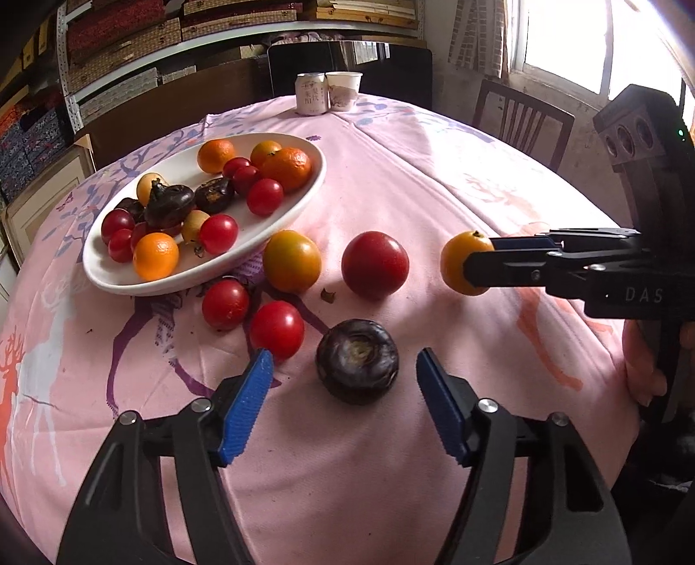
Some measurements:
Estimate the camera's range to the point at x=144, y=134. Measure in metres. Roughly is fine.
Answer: 0.77 m
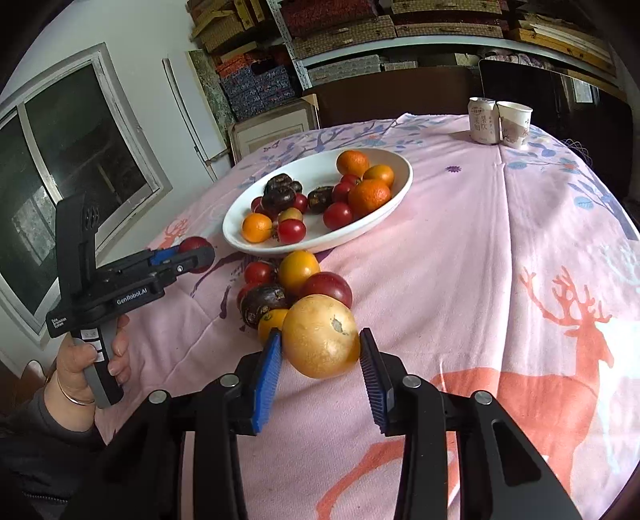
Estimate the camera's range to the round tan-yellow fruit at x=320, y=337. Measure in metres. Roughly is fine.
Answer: 0.11 m
